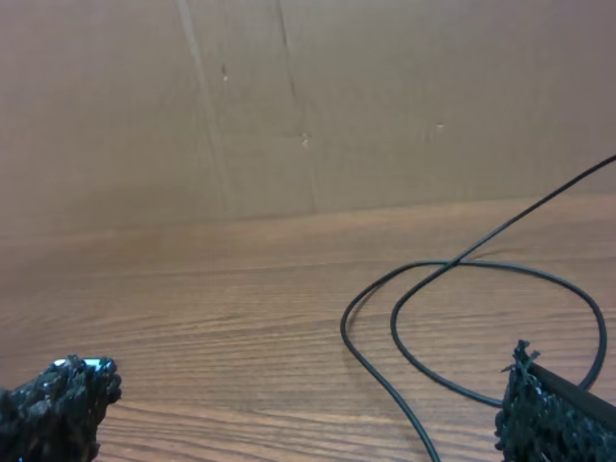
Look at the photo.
foreground pick, point 145,186 vs point 526,261: point 526,261
depth at point 343,100: 577 mm
point 279,189 or point 77,415 farther away: point 279,189
depth to point 252,404: 333 mm
Euclidean distance point 77,415 to point 526,261: 451 mm
point 343,100 → point 145,186 length: 368 mm
point 345,442 range from camera: 288 mm
direct distance point 252,404–point 345,442: 84 mm
